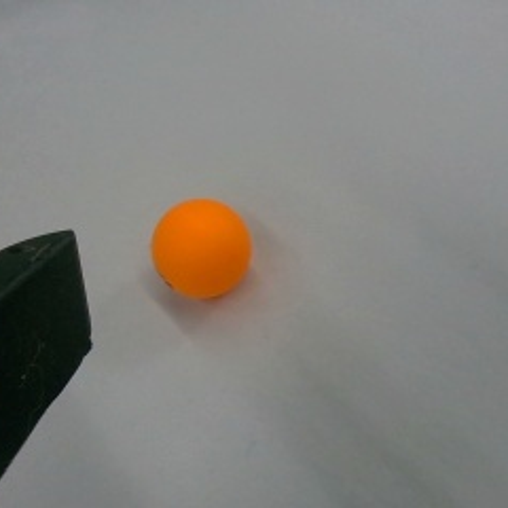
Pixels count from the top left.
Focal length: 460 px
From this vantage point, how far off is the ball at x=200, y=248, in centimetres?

17.2

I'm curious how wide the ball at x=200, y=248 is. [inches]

1.5

